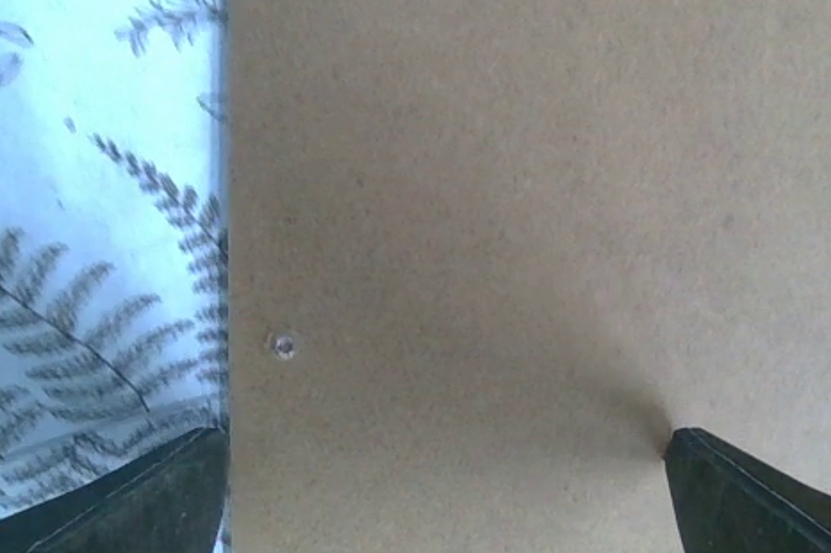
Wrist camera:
Q1. The board at pixel 699,172 left of the gripper? Return a boolean.
A1. False

Q2. How far ahead along the tool axis is the board at pixel 699,172 from the TCP? (Unit: cm)
A2. 4.6 centimeters

